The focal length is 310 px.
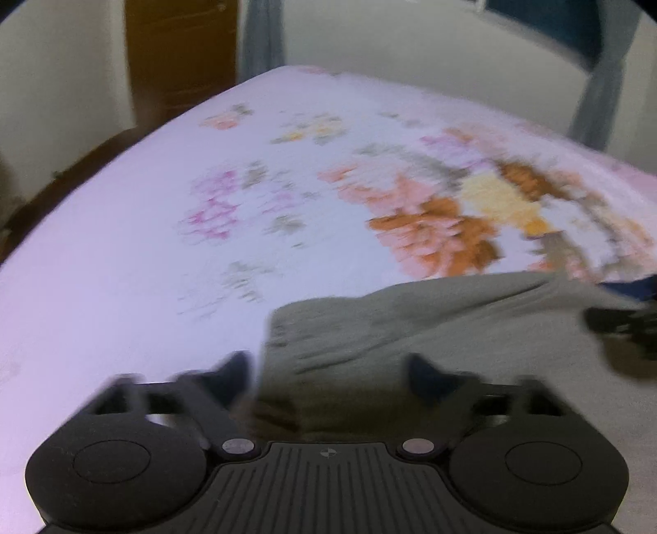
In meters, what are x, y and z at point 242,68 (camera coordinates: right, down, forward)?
(-0.432, -1.090, 1.226)

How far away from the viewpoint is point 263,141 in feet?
0.948

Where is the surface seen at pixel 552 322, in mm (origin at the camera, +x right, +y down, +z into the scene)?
(131, 22, 144)

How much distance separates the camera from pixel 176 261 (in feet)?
0.527

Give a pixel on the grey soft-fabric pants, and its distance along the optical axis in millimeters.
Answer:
[410, 328], 145 millimeters

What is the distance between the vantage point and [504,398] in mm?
77

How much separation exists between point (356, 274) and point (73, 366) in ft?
0.529

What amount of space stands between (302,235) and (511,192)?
0.269 meters

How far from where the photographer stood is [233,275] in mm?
161

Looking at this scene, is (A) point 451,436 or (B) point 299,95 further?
(B) point 299,95

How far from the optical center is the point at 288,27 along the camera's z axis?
115.6 centimetres

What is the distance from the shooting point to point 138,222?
17.9 cm

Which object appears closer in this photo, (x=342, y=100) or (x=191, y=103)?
(x=342, y=100)

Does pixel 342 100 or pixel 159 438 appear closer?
pixel 159 438

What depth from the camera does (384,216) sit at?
22.1 cm

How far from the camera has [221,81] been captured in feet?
4.501

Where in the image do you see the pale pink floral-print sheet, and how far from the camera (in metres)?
[122, 246], 0.162 metres

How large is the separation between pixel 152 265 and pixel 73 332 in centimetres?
6.1

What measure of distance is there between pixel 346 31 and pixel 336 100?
1162mm
